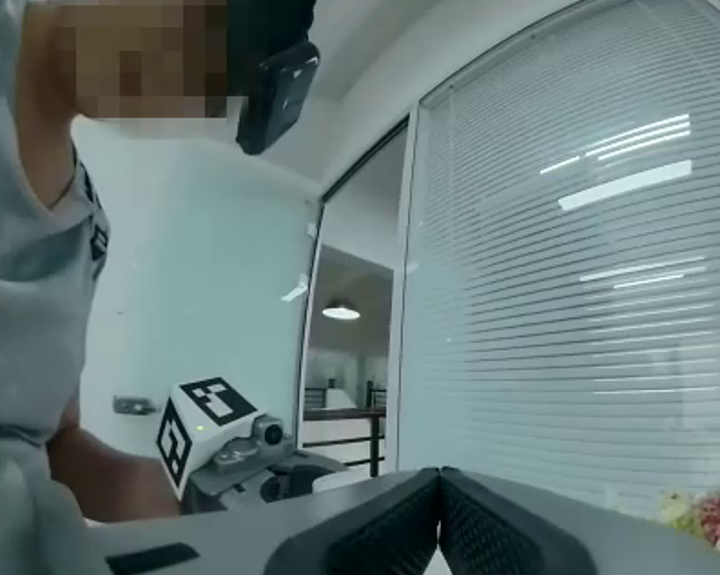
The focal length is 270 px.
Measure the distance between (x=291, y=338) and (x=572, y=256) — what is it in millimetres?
1414

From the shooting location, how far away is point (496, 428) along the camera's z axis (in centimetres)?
46.5

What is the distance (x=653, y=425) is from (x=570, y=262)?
0.336 metres

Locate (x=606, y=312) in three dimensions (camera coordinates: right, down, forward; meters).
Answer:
(0.416, 0.031, 0.345)

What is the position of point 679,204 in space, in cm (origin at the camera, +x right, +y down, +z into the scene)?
(52.0, -17.7, 26.4)

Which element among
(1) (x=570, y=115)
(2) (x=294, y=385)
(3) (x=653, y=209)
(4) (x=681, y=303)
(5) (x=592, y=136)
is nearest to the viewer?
(4) (x=681, y=303)

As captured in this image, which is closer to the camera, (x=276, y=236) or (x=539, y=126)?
(x=539, y=126)

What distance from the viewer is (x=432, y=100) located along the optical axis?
1.030 m

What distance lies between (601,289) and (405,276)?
0.562 meters

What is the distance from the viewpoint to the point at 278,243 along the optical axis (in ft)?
5.443

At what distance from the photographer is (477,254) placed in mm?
634

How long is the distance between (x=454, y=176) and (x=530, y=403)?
681 mm

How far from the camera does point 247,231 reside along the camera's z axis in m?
1.611

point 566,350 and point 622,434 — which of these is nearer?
point 622,434

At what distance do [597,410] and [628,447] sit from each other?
82 millimetres

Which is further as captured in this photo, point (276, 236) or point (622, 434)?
point (276, 236)

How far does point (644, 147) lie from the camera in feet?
1.086

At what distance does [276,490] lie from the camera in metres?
0.194

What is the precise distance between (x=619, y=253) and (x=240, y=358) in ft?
5.210

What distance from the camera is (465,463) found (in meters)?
0.499

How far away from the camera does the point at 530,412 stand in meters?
0.415

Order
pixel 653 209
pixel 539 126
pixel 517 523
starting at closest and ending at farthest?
pixel 517 523
pixel 653 209
pixel 539 126

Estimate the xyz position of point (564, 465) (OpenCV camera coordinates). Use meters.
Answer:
(0.344, 0.312, 0.326)
